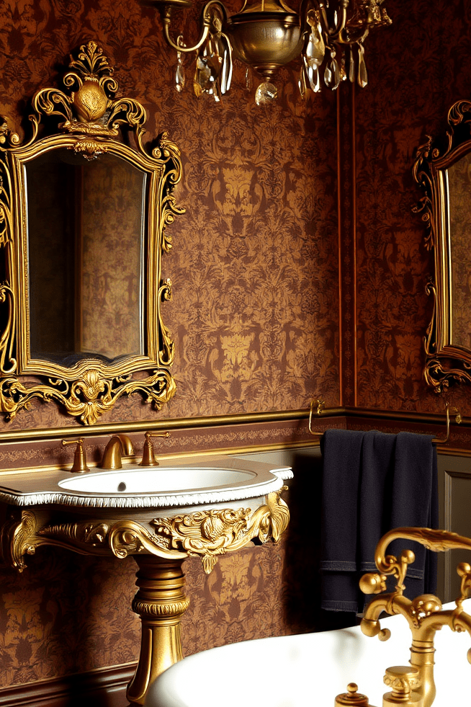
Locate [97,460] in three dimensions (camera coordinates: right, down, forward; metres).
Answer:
(-0.43, 0.33, 3.41)

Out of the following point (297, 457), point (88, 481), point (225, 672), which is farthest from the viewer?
point (297, 457)

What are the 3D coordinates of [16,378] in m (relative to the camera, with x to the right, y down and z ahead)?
(-0.65, 0.07, 3.24)

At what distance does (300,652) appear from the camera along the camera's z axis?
6.84 feet

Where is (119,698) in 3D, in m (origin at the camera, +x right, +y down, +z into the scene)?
(-0.37, 1.09, 3.47)

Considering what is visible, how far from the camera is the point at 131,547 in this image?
113 inches

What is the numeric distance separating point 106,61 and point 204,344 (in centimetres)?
95

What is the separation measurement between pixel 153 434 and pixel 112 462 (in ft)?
0.71

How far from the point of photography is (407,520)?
3520 mm

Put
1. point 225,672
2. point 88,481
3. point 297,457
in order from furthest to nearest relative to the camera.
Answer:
point 297,457 > point 88,481 > point 225,672

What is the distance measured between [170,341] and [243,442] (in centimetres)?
47

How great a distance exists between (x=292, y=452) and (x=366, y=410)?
33 centimetres

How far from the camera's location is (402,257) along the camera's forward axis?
12.5 ft

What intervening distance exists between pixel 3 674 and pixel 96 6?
2032 millimetres

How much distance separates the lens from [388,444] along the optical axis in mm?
3594

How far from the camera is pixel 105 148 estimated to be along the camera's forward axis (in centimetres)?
335

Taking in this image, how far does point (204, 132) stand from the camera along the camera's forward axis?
3.61m

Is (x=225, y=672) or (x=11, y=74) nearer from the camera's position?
(x=225, y=672)

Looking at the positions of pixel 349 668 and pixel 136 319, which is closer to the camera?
pixel 349 668

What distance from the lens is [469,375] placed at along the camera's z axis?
3.57 metres

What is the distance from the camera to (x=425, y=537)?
188 cm

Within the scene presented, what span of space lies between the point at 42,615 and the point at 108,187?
4.34ft

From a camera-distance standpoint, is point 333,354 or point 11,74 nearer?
point 11,74
